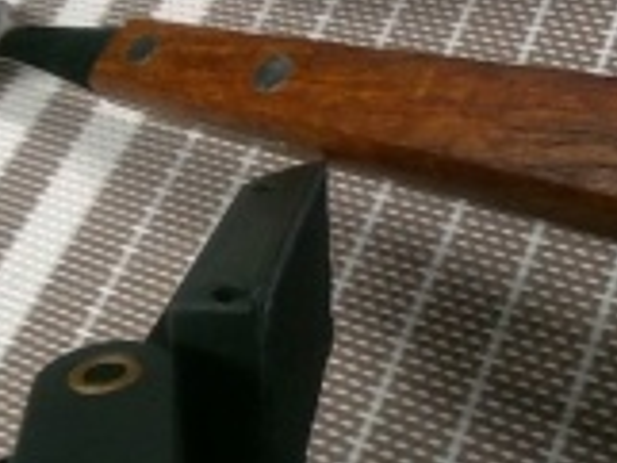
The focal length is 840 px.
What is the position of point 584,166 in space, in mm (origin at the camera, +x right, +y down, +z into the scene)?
(25, -6, 73)

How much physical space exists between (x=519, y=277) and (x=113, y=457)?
0.073 m

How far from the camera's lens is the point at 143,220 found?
0.146 metres

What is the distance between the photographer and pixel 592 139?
7.3 cm

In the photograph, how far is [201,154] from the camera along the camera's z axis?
5.82 inches

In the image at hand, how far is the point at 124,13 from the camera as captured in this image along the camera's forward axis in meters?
0.169

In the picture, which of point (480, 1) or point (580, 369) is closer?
point (580, 369)

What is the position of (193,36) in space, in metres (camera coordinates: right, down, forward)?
(-0.015, -0.027, 0.117)

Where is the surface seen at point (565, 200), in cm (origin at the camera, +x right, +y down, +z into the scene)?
(2.4, -0.3, 7.4)

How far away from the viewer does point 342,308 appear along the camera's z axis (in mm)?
126

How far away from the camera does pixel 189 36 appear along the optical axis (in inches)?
4.63

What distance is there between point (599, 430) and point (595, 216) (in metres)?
0.045

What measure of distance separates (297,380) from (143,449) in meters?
0.024

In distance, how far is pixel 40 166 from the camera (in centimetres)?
16.0

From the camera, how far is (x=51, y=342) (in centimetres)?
14.2

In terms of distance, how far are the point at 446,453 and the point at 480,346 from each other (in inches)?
0.61

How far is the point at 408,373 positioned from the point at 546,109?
0.173 feet

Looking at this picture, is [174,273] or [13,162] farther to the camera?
[13,162]

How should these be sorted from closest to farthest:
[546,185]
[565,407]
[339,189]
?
[546,185], [565,407], [339,189]

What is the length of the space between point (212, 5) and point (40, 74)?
0.037 meters

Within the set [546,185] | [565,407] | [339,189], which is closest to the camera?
[546,185]

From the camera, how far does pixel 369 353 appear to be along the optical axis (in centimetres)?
12.2
